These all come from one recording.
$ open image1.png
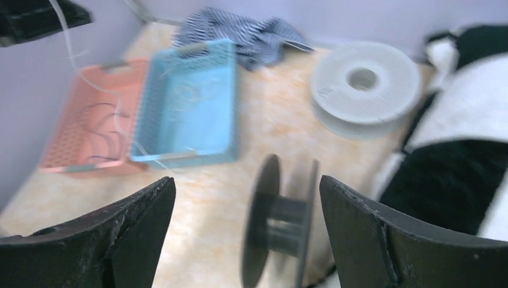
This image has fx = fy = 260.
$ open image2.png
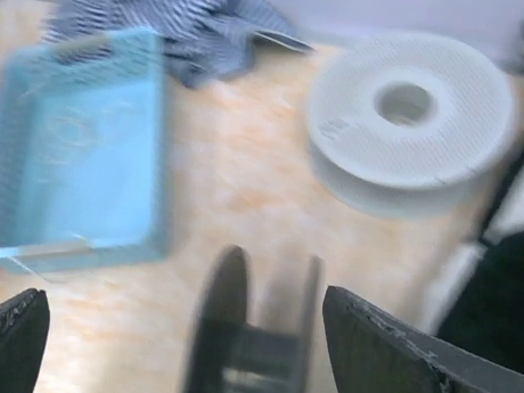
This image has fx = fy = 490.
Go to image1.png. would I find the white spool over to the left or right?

right

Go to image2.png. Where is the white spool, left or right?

right

